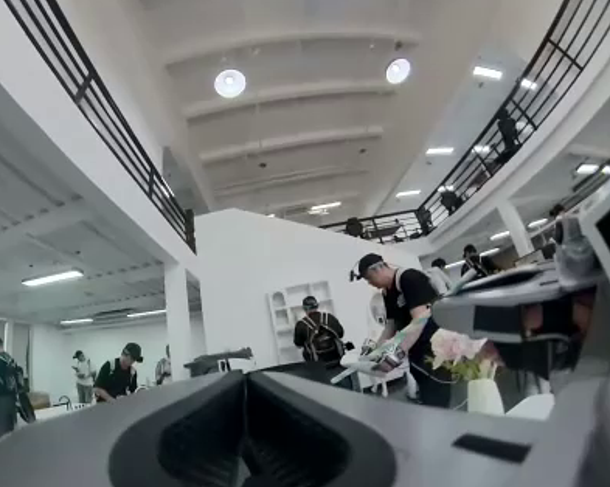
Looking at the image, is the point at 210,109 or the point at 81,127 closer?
the point at 81,127

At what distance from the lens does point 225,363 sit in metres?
2.193

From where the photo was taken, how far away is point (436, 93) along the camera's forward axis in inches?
210.52

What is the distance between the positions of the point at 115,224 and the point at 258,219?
2.759 metres

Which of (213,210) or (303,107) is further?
(213,210)

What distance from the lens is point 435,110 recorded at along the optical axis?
564.2cm

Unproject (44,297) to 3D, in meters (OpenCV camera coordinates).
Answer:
(-5.450, 1.121, 2.991)

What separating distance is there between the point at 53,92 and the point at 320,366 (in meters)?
2.480

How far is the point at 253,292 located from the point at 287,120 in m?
4.721

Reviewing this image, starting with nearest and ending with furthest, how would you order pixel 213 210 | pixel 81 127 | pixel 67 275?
pixel 81 127 < pixel 67 275 < pixel 213 210

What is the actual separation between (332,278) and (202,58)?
5053 millimetres

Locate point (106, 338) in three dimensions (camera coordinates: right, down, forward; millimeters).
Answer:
(-5127, 2568, 4482)

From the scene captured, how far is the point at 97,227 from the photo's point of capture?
2.022 meters

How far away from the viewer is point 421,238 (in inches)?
252.25

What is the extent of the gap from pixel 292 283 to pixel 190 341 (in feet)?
6.165

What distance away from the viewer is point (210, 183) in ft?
22.734

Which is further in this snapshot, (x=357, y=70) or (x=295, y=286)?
(x=357, y=70)

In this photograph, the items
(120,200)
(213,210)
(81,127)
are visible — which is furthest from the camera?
(213,210)

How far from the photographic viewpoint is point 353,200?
10109mm

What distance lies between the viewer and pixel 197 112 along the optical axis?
15.484ft

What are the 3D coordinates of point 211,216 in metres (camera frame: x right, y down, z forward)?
(-1.784, -0.550, 4.300)

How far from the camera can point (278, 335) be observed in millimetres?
3518

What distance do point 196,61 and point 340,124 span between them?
4.278 metres
